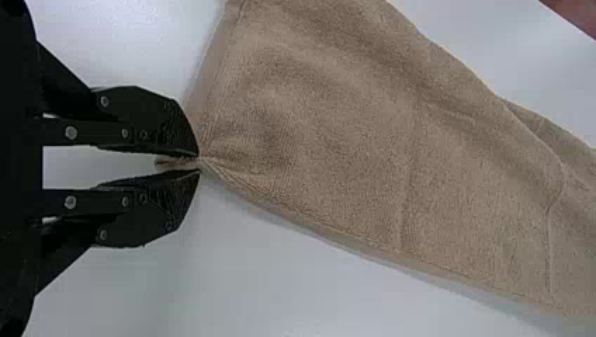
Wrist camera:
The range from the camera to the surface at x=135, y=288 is 171 millimeters.
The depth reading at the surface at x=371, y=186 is 235 millimeters.
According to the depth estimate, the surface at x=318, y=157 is 221 millimeters from the camera.
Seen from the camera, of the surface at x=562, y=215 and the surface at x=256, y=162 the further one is the surface at x=562, y=215.
